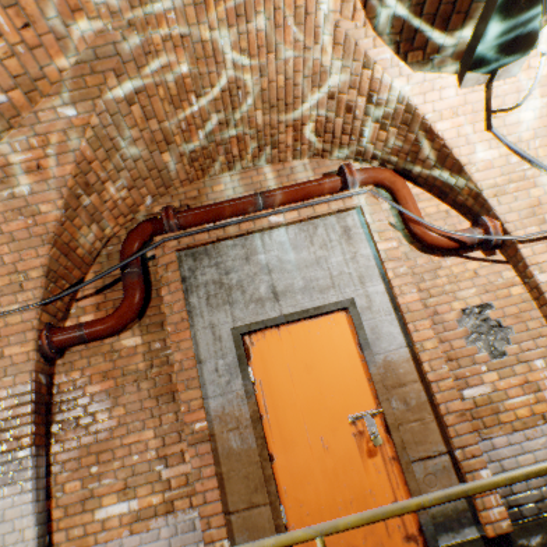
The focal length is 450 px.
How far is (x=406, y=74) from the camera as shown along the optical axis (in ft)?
13.3

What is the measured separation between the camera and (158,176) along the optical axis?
4.78 metres

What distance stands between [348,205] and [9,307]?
350cm

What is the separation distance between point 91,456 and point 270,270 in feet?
7.97

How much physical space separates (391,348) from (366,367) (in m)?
0.31

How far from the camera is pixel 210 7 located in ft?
11.1

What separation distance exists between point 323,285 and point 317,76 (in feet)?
6.47

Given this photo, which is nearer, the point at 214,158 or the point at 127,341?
the point at 127,341

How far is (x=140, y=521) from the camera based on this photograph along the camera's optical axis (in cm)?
379

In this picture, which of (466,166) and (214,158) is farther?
(214,158)

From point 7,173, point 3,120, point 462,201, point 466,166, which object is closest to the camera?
point 3,120

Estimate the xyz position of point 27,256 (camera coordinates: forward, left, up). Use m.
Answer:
(4.10, 2.29, 0.16)

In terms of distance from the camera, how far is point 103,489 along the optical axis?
3.90 metres

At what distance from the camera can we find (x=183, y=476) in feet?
12.9

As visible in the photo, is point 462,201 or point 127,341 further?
point 462,201

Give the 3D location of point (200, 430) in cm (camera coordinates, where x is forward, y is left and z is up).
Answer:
(392, 65, -139)

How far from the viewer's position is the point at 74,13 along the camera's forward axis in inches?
122

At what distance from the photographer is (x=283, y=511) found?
3720 mm

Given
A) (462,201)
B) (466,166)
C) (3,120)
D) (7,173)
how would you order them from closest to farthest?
1. (3,120)
2. (7,173)
3. (466,166)
4. (462,201)

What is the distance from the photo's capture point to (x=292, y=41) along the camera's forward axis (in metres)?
3.78

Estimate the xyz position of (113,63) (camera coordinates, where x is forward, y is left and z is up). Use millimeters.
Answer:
(3484, 1249, 1633)

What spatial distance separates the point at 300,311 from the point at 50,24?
10.1ft

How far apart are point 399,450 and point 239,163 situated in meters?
3.38
